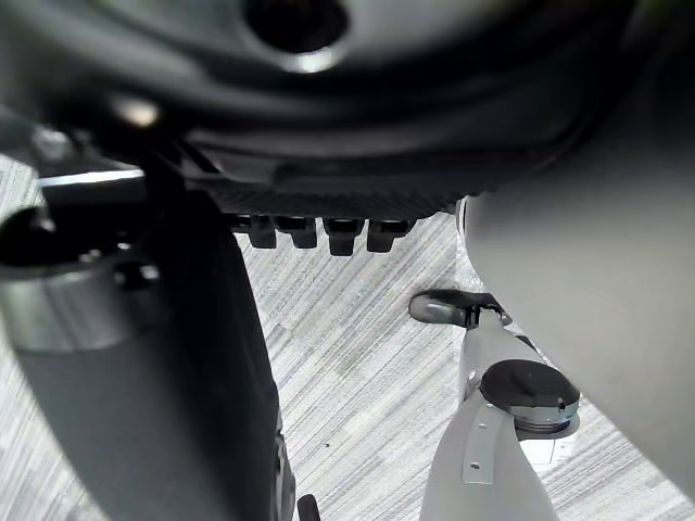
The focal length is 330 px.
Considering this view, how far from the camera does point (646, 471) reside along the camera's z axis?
0.76m

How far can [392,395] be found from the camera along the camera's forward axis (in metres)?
0.76

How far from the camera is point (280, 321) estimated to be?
0.74 m

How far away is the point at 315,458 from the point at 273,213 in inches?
37.02

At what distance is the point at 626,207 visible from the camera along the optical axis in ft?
0.18

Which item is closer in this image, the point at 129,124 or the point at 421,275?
the point at 129,124

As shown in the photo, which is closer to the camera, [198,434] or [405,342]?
[198,434]

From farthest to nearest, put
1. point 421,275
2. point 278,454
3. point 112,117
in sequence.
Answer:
point 421,275 → point 278,454 → point 112,117

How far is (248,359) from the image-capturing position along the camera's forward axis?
0.07m

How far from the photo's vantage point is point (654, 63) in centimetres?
4.5

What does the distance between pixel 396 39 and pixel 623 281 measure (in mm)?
62

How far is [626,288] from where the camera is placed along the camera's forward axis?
6.4 centimetres

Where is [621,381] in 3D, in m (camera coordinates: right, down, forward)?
(0.057, 0.025, 0.069)

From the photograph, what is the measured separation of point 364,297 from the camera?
0.69 meters

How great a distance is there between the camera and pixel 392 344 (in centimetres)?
71.6

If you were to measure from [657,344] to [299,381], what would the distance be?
79.0cm

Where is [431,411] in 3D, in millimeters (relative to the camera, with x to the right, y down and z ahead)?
(181, 342, 761)

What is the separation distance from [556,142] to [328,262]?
627 mm

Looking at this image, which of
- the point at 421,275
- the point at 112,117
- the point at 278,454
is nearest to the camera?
the point at 112,117

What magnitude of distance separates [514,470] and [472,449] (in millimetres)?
34

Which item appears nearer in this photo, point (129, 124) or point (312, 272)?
point (129, 124)

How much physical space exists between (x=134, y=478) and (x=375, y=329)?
2.200ft

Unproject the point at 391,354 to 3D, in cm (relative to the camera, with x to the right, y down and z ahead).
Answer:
(8.3, 19.8, 72.5)
